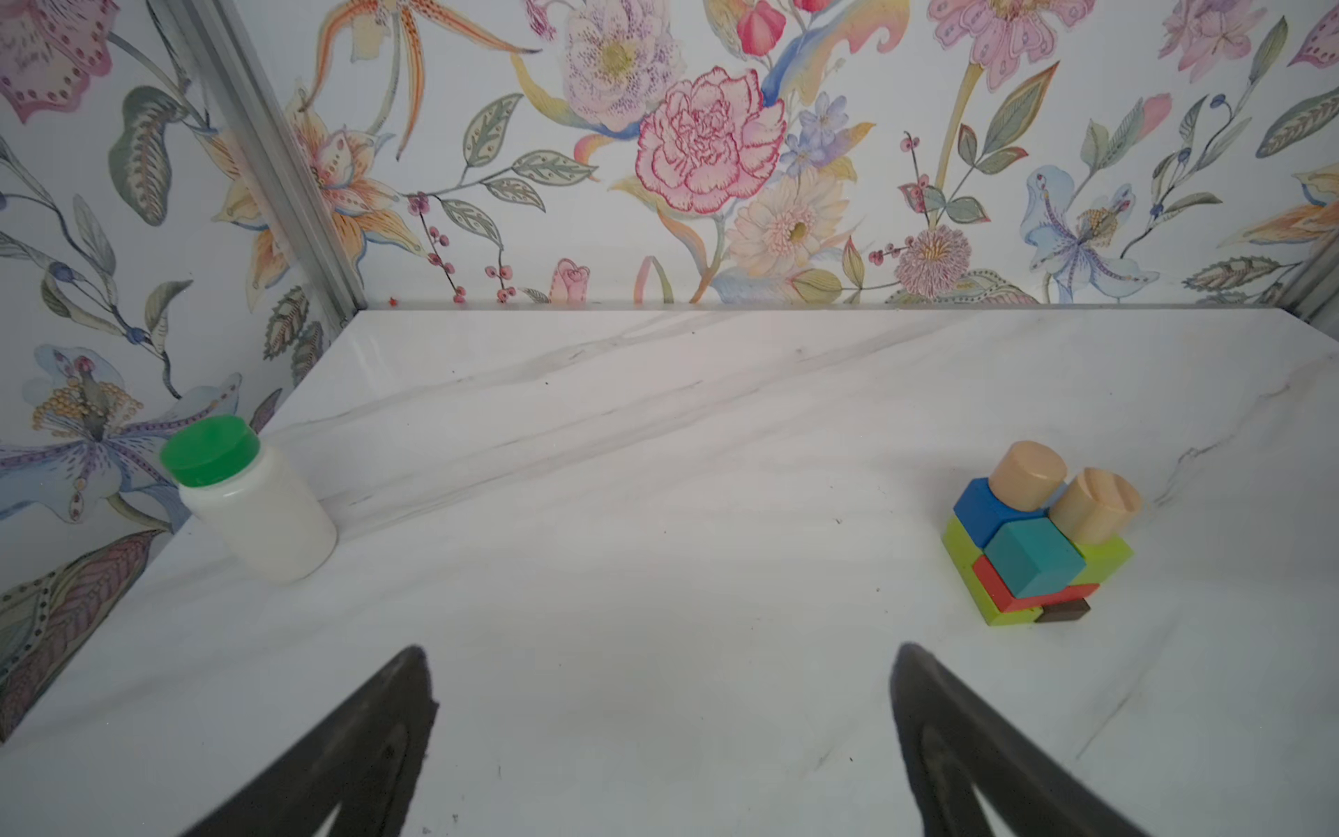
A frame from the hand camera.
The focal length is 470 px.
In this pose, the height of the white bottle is 10.8 cm.
